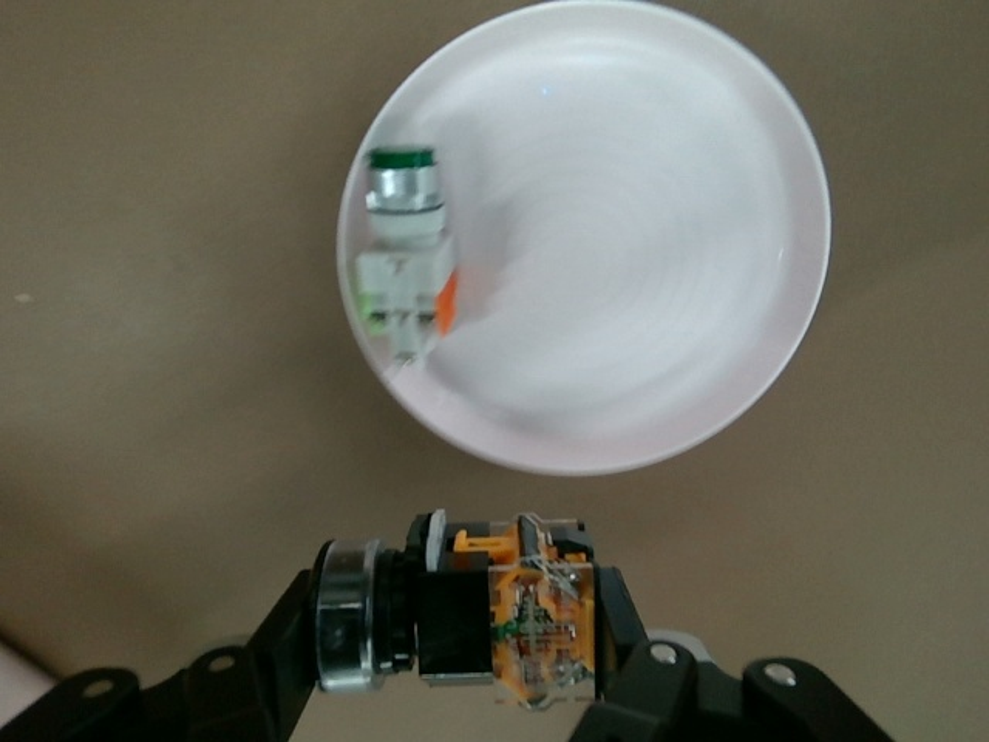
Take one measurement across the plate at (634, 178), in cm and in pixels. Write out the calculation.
Actual size ≈ 18.3 cm
Edges: (337, 237), (829, 237)
Size in the image = 829 - 337 = 492 px
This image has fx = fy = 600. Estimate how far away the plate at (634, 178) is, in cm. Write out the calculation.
Depth = focal length · actual size / size in the image = 600 · 18.3 / 492 = 22.3 cm
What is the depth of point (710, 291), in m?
0.243
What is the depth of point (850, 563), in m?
0.308
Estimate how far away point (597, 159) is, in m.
0.224
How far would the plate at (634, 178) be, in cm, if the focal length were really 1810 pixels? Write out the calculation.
Depth = focal length · actual size / size in the image = 1810 · 18.3 / 492 = 67.3 cm
